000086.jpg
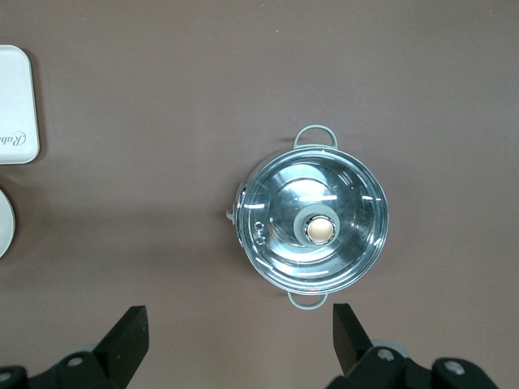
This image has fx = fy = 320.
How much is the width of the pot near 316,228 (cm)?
24.1 cm
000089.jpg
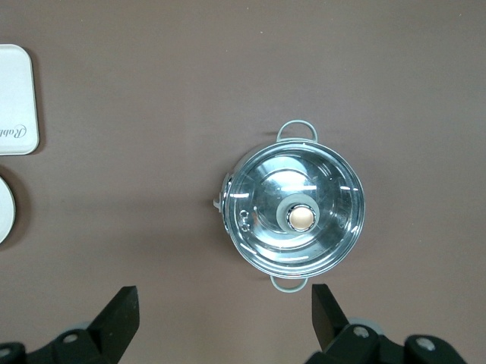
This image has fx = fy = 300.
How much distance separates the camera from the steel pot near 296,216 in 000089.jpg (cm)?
44.9 cm
